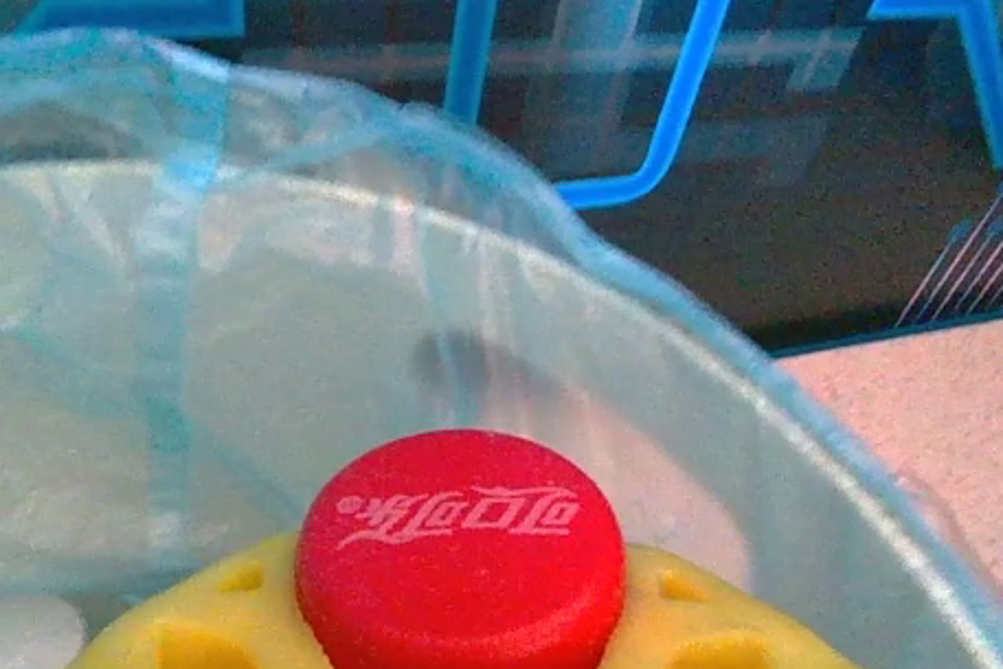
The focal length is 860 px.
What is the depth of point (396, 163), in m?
0.175
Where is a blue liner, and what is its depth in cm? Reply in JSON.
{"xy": [172, 191], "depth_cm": 17.1}
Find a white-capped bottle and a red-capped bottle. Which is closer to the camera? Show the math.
White-capped bottle: at (5, 661), depth ≈ 20.6 cm
Red-capped bottle: at (459, 573), depth ≈ 7.2 cm
Comparison: 7.2 < 20.6
Answer: red-capped bottle
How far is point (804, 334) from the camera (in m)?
0.612
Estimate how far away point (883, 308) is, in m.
0.623
